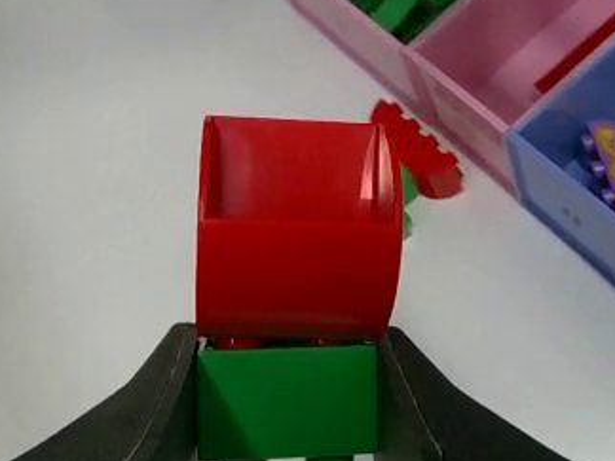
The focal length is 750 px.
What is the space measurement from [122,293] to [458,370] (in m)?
0.216

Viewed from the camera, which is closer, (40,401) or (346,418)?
(346,418)

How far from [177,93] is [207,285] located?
16.74 inches

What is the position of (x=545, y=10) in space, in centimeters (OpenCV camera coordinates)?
(13.6, -12.6, 42.8)

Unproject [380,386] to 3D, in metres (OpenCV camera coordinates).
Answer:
(0.012, 0.026, 0.126)

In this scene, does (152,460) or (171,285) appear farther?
(171,285)

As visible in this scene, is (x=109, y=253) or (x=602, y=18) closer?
(x=602, y=18)

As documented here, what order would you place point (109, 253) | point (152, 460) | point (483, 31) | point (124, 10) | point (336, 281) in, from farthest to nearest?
point (124, 10) > point (109, 253) > point (483, 31) > point (336, 281) > point (152, 460)

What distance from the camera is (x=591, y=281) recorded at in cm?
37.5

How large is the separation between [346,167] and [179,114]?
41.0 cm

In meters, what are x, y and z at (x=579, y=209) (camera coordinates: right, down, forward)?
(0.120, -0.009, 0.330)

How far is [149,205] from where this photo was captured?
492 millimetres

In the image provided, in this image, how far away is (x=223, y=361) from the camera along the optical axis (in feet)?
0.407

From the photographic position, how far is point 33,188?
536mm

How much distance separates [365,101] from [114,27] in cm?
22.8

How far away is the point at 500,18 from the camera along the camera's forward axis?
407mm

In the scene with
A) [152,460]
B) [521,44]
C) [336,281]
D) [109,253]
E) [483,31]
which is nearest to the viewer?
[152,460]

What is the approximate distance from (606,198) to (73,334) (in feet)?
1.059

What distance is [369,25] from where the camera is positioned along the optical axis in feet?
1.295

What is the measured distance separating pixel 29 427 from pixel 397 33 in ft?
1.069

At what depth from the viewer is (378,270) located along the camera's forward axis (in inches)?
4.78

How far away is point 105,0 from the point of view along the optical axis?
595mm

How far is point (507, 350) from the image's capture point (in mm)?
375
